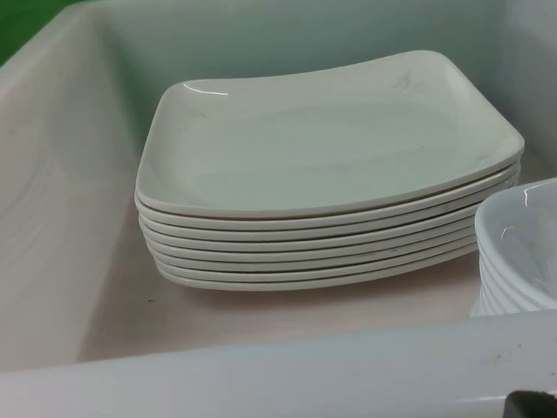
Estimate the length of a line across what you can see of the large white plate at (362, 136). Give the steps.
Real size ≈ 23.1 cm
Edges: (141, 163), (501, 115)
Size in pixels = √((501 − 141)² + (163 − 115)²) = 363 px
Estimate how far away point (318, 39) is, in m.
0.568
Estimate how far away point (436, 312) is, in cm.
38.3
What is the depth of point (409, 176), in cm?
41.8
